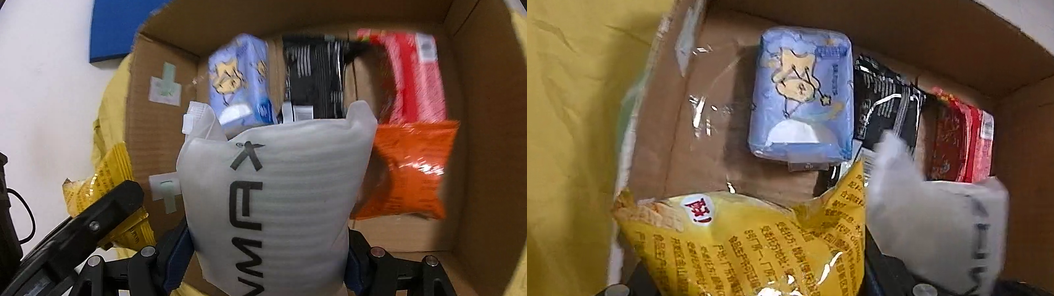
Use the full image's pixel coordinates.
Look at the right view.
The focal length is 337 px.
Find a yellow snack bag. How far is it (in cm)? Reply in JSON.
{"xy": [760, 260], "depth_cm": 7.8}
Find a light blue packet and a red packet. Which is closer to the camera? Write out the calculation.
Light blue packet: at (802, 104), depth ≈ 23.4 cm
Red packet: at (962, 139), depth ≈ 26.1 cm
Comparison: 23.4 < 26.1
Closer: light blue packet
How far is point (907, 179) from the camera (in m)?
0.126
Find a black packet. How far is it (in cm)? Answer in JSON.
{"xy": [886, 107], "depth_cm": 26.3}
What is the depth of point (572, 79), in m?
0.233
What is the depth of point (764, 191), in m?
0.252
